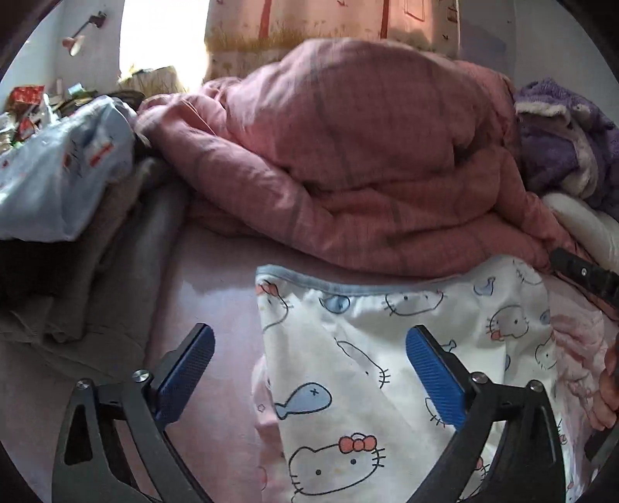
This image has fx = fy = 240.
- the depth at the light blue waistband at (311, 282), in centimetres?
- 17.3 cm
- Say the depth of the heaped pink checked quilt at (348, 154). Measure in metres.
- 0.207 m
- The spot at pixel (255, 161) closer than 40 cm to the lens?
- yes
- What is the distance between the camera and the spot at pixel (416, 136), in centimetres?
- 18.6 cm
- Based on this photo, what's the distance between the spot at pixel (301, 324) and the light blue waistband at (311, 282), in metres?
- 0.042 m
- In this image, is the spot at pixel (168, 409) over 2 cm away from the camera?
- yes
